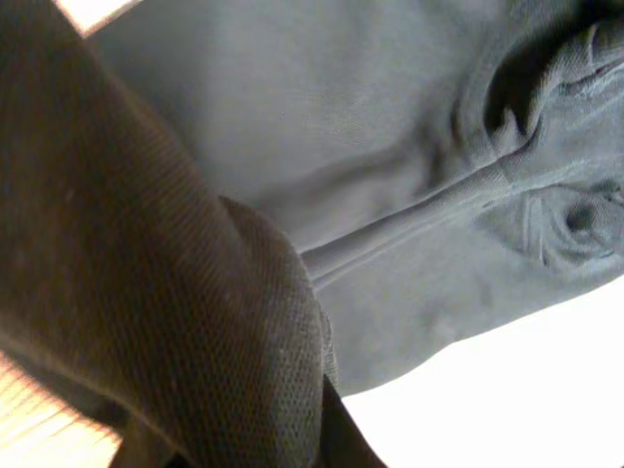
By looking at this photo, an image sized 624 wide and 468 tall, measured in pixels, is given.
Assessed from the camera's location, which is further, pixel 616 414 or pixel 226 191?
pixel 616 414

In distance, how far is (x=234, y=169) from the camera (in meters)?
0.17

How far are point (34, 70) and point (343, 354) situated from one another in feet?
0.60

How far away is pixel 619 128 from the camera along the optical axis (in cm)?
19.0

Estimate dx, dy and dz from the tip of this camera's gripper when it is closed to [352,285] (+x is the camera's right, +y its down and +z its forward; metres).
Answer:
(0.027, -0.009, 0.113)

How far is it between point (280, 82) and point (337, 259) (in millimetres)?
80

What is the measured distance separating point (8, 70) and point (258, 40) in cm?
8.1

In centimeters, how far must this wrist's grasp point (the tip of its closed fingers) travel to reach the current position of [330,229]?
9.6

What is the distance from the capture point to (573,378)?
0.30 metres

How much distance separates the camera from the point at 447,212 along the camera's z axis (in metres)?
0.19

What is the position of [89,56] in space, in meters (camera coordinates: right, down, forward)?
(-0.069, -0.055, 0.125)

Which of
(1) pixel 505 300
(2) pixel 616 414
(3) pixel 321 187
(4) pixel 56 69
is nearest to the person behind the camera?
(4) pixel 56 69

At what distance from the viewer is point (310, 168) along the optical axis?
6.85 inches

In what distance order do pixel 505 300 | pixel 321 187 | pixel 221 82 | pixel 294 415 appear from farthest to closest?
pixel 505 300
pixel 321 187
pixel 221 82
pixel 294 415

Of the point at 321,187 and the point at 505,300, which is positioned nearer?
the point at 321,187

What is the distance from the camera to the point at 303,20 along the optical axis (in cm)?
15.1

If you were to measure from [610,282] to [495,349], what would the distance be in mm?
74

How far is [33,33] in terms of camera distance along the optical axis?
0.12 m

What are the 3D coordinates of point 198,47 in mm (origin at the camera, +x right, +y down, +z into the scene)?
(-40, -66, 145)

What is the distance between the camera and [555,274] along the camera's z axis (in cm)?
23.3

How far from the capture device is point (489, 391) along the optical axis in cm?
28.1

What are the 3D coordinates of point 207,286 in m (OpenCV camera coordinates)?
(-0.021, 0.010, 0.082)

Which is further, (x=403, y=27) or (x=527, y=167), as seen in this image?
(x=527, y=167)

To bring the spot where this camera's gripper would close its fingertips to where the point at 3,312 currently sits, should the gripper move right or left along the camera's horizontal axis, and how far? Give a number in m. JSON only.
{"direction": "left", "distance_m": 0.092}

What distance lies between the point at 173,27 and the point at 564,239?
7.96 inches

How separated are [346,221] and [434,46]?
0.07 m

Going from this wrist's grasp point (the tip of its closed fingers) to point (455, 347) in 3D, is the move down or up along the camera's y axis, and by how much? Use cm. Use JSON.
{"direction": "down", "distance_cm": 3.3}
